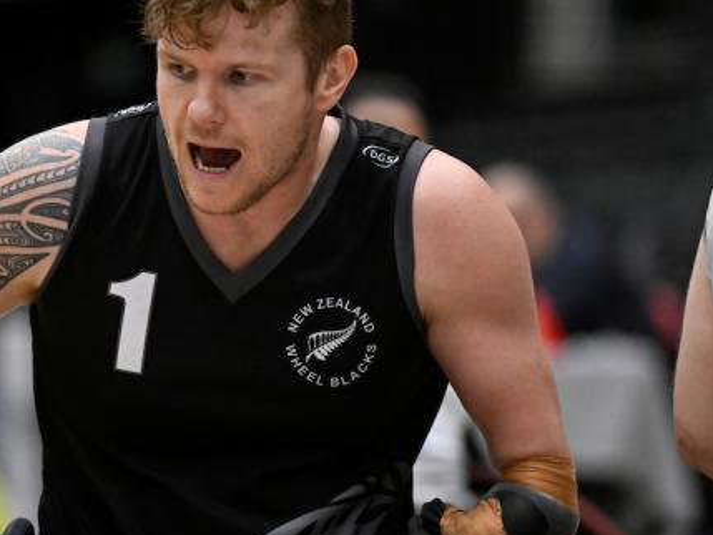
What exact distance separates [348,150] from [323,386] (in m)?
0.45

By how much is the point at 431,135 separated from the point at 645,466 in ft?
38.3

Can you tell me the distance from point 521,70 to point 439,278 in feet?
77.0

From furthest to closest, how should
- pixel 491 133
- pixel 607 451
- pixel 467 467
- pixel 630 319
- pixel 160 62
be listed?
pixel 491 133 → pixel 630 319 → pixel 607 451 → pixel 467 467 → pixel 160 62

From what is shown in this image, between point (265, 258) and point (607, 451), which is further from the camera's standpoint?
point (607, 451)

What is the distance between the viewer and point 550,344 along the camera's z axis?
497 inches

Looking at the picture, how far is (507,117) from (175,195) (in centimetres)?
1703

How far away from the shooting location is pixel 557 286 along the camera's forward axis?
14587 mm

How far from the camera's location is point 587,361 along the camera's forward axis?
12.5 meters

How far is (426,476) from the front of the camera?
880 cm

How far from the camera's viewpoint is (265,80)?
581cm

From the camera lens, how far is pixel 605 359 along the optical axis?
12.5m

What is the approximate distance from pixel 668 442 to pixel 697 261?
264 inches

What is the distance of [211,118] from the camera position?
225 inches

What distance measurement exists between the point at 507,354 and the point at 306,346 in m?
0.32

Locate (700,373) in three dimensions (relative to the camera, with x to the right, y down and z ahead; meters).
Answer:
(0.51, 0.16, 5.59)

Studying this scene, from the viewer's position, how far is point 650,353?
14045 millimetres

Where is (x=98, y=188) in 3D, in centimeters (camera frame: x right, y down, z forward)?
(-42, -13, 616)

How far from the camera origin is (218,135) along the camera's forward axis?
5.77m

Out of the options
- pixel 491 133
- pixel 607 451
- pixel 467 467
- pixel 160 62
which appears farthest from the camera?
pixel 491 133

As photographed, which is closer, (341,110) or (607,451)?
(341,110)

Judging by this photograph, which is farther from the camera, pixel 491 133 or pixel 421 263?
pixel 491 133

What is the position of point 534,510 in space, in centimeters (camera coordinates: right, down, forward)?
(27, 38, 581)
